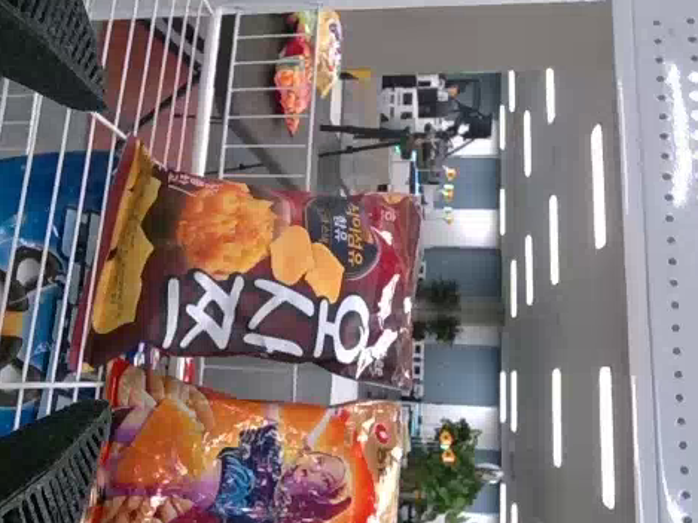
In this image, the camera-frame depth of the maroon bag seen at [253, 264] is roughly 37.7 centimeters.
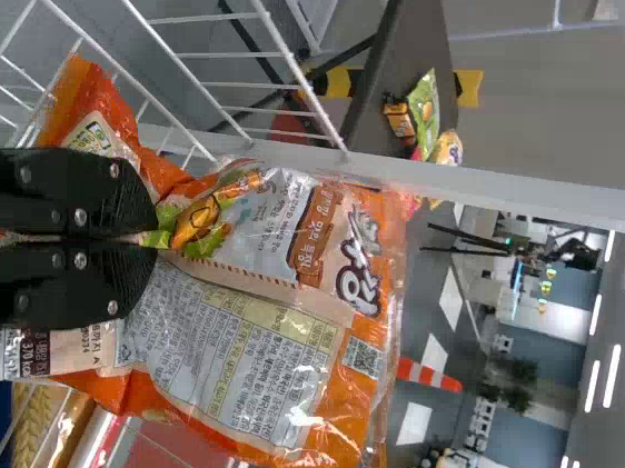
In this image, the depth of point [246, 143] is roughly 30.5 centimeters.
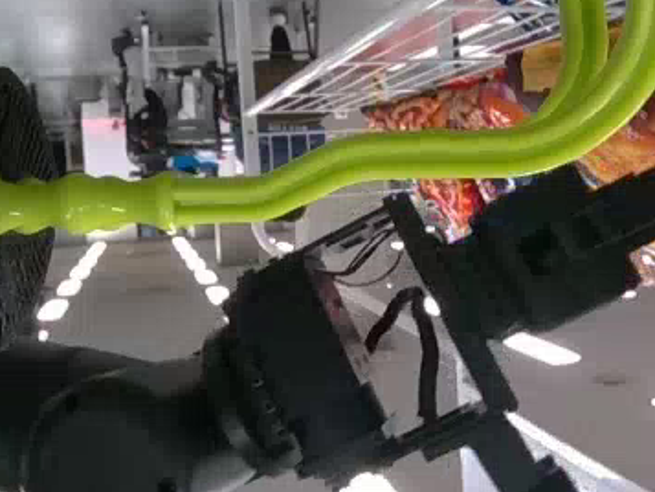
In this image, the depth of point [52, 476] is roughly 28.0 centimeters.
